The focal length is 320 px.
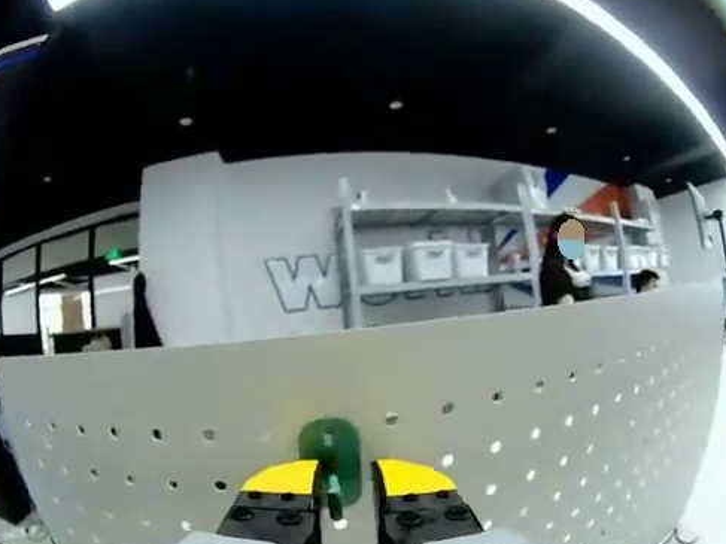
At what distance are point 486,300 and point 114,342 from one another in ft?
11.101

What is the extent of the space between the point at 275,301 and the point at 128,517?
259.2 cm

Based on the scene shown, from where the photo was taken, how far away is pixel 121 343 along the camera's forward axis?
6.424 feet

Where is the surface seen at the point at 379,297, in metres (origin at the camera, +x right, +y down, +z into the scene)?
(0.138, 0.211, 2.651)

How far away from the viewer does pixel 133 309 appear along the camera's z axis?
6.452 feet

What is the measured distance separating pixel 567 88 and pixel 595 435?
10.040 feet

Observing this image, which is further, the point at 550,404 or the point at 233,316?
the point at 233,316

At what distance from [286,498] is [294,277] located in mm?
2652

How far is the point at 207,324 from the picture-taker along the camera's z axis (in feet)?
7.777

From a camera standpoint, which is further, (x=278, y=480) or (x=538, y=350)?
(x=538, y=350)

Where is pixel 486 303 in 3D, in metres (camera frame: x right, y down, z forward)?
(1.170, 0.270, 2.823)

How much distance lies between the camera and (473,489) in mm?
121

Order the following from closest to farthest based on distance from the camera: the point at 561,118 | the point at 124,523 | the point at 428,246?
the point at 124,523 → the point at 428,246 → the point at 561,118

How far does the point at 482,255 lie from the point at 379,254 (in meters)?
0.764

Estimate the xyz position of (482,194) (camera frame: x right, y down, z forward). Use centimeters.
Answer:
(122.0, -81.6, 303.1)

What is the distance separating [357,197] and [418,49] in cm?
119.7

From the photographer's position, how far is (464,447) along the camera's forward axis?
0.122 m

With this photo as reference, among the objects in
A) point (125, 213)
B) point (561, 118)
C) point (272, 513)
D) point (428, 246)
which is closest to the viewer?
point (272, 513)

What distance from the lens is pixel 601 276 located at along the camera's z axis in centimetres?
261.5

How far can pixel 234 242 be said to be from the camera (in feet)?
8.441

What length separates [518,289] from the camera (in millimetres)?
2746

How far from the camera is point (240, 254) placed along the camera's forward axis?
2574 mm
